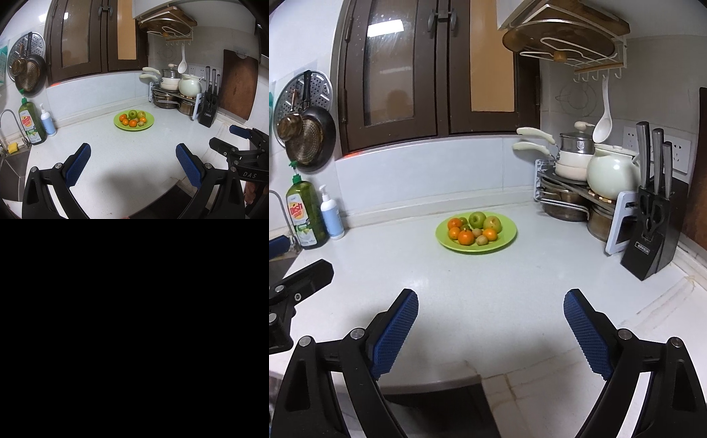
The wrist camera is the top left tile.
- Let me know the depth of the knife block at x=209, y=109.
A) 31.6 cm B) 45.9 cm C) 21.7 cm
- B
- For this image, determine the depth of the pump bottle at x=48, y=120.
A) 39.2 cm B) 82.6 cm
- A
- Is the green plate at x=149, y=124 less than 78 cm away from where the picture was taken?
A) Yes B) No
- A
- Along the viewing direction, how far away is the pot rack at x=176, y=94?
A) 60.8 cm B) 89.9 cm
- A
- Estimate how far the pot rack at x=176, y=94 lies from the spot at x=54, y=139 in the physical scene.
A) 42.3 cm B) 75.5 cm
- B
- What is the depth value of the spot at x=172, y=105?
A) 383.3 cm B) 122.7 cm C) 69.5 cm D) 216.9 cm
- C
